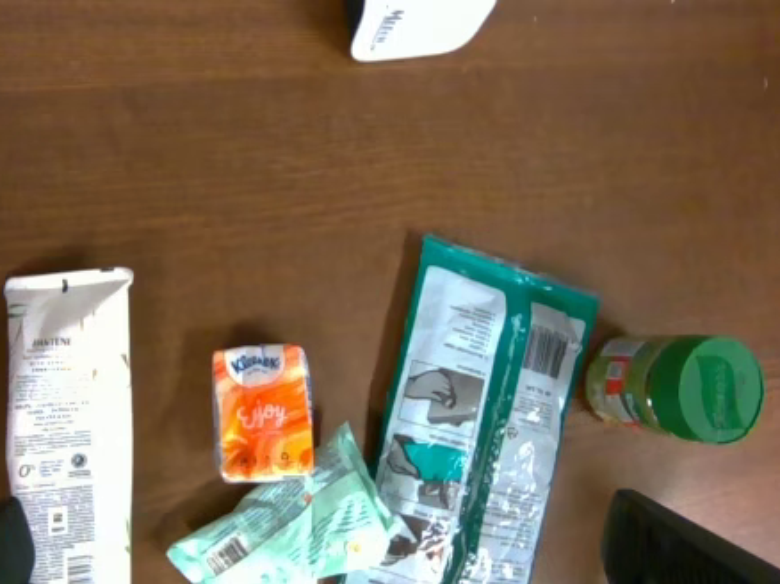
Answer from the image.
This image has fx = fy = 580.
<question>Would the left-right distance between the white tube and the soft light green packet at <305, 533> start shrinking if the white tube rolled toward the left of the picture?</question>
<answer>no</answer>
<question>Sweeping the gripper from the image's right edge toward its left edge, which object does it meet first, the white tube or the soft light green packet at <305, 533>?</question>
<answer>the soft light green packet</answer>
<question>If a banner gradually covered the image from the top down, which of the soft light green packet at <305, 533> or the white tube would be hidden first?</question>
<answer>the white tube</answer>
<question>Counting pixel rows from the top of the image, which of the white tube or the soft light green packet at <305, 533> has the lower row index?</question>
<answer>the white tube</answer>
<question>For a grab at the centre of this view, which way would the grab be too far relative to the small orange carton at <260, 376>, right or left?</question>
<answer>right</answer>
